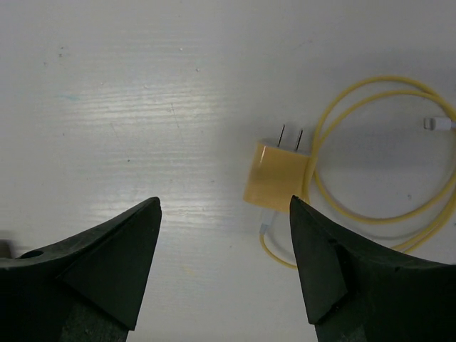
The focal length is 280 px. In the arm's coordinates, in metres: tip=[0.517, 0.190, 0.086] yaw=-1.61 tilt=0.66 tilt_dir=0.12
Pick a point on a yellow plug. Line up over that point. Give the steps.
Yellow plug: pixel (276, 176)
Spot straight below the gripper: (238, 174)
Offset right in the picture: about 0.028 m
Offset up in the picture: about 0.006 m
Picture right, in the arm's axes = (cos(yaw), sin(yaw)) = (cos(-1.61), sin(-1.61)) = (-0.039, -0.999)
Picture up, in the arm's axes = (-sin(yaw), cos(yaw)) = (0.999, -0.039)
Move = offset right * picture right + offset up * picture up = 0.028 * (-0.039, -0.999) + 0.006 * (0.999, -0.039) = (0.005, -0.028) m
Target = tip + move = (0.517, 0.190) + (0.005, -0.028) = (0.522, 0.162) m
Distance to move = sqrt(0.005^2 + (-0.028)^2) = 0.028 m
Lined up before the move (within 0.02 m)? 0.028 >= 0.02, so no
